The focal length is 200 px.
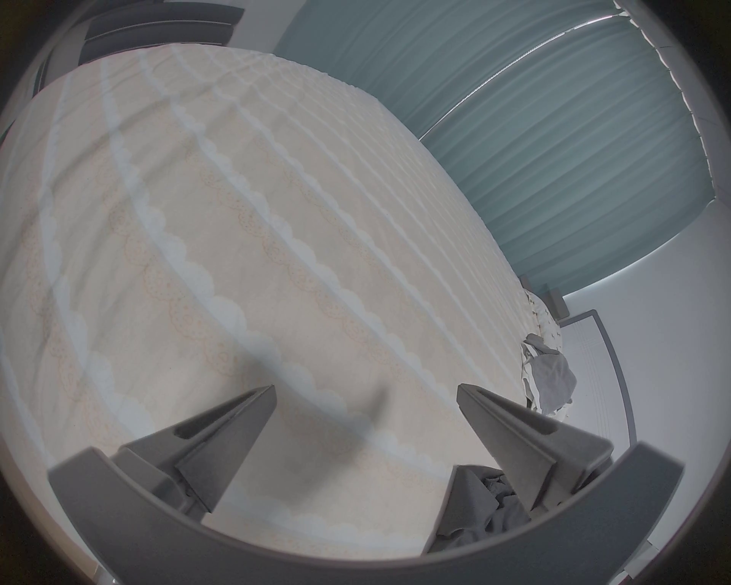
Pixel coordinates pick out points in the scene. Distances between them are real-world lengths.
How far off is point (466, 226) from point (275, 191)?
61.7 centimetres

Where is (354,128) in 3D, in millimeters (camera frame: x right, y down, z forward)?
(-22, -357, 352)

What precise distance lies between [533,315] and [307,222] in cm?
130.3

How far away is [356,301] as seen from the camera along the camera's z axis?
0.17 metres

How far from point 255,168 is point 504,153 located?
1503 millimetres

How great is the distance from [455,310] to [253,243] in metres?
0.27

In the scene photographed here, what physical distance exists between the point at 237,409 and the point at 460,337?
272mm

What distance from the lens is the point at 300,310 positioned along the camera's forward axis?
0.13 meters

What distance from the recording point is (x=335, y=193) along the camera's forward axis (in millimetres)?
210

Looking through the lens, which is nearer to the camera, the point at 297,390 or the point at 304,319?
the point at 297,390

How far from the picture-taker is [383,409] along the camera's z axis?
0.462 ft

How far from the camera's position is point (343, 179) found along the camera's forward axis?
9.19 inches

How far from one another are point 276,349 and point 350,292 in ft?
0.26

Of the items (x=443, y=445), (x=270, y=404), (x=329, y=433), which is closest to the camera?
(x=270, y=404)

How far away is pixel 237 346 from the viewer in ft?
0.33

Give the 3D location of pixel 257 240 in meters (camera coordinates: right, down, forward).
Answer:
(-0.079, -0.038, 0.131)

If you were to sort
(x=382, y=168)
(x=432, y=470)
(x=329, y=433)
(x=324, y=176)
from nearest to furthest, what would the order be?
(x=329, y=433) < (x=432, y=470) < (x=324, y=176) < (x=382, y=168)

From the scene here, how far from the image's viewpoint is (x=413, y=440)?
145mm

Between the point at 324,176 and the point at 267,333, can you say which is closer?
the point at 267,333

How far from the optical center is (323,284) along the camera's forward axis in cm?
15.4

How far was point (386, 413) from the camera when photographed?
0.14 metres

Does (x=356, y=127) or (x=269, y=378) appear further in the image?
(x=356, y=127)

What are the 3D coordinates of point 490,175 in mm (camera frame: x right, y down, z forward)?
(843, -793, 1070)
